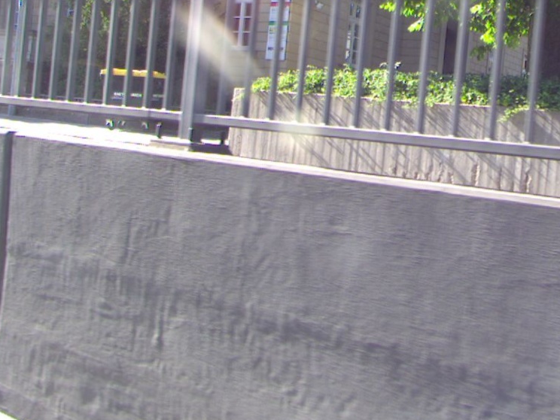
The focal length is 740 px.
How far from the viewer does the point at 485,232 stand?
6.14 m

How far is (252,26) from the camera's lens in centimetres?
287

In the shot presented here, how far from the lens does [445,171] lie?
27.3ft

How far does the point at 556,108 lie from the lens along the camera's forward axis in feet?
25.4

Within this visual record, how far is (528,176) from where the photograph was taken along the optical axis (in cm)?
772

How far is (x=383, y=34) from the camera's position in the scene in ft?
76.7

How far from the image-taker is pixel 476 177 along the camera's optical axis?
7996 millimetres

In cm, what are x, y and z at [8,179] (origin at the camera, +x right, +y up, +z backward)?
(-111, 13, -331)

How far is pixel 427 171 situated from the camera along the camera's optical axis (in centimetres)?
847

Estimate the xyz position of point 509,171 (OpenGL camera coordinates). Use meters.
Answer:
(2.47, 0.38, -7.72)

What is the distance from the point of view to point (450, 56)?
26.3 meters
